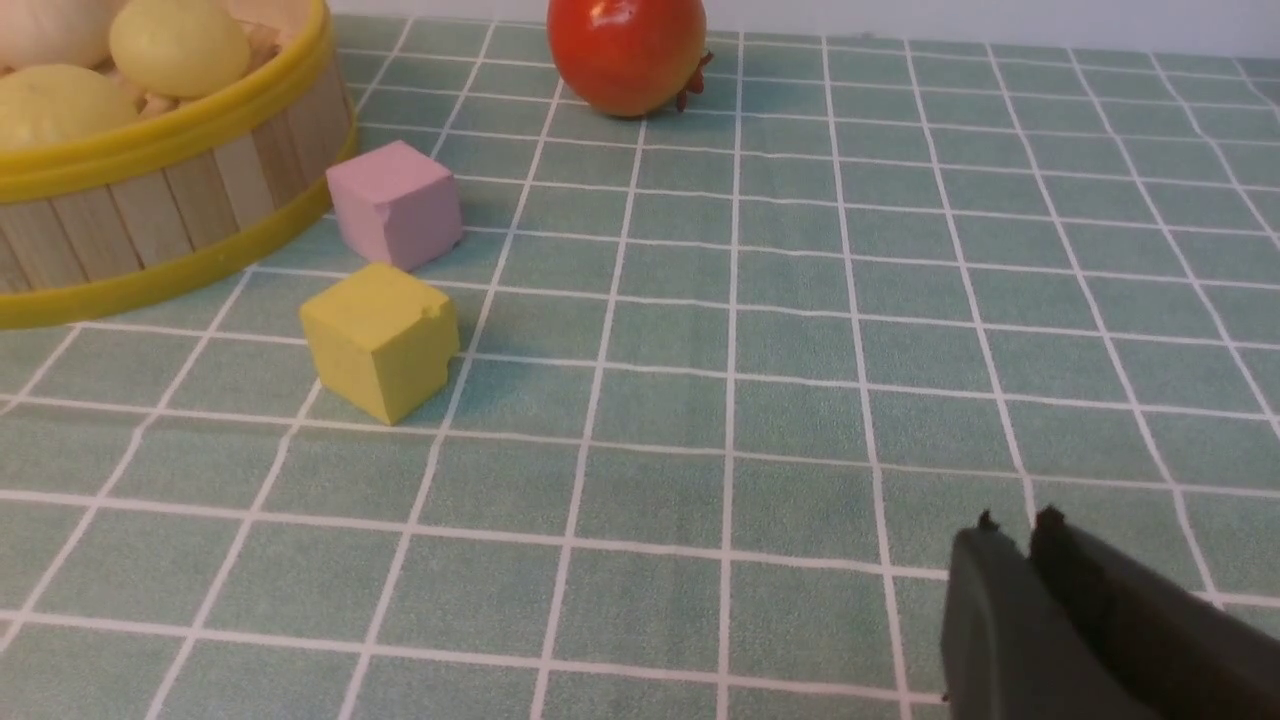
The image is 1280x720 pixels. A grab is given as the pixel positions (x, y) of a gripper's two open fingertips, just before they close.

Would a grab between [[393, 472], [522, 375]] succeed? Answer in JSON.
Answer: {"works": false, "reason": "misses"}

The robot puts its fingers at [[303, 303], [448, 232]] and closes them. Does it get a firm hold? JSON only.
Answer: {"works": false, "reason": "misses"}

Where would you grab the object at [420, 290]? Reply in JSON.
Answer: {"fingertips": [[326, 416], [463, 324]]}

